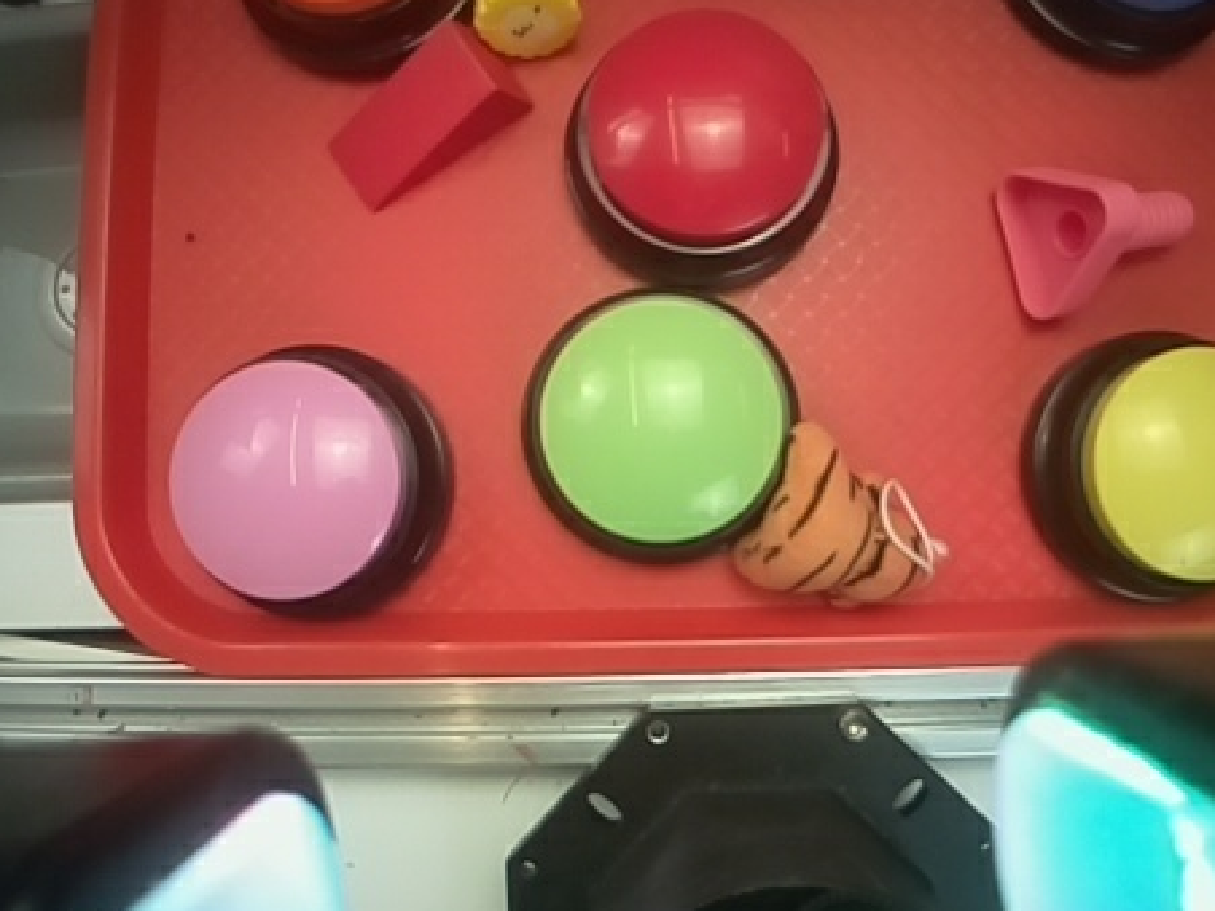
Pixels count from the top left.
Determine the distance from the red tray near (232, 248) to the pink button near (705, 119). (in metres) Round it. 0.17 meters
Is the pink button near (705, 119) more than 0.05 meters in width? Yes
